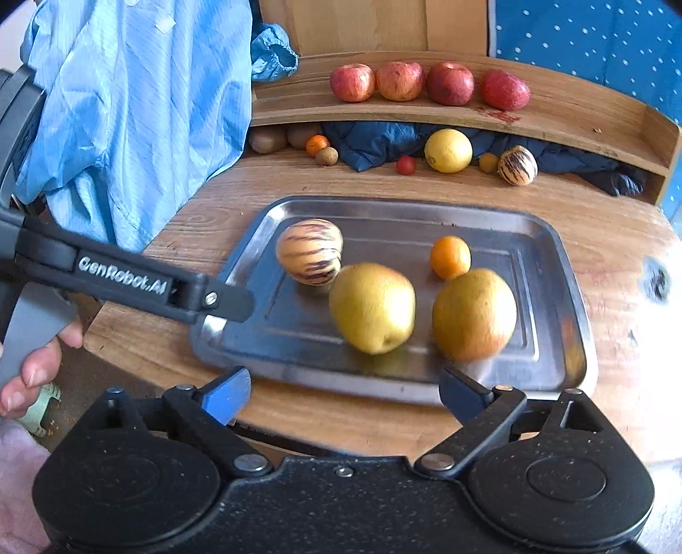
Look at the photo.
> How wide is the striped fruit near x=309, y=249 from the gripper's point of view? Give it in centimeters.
4.9cm
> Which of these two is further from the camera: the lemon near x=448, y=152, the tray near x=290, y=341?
the lemon
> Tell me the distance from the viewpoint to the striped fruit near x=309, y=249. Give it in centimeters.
22.7cm
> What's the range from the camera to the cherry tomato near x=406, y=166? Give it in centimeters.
35.2cm
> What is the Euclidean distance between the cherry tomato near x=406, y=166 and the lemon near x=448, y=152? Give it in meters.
0.055m
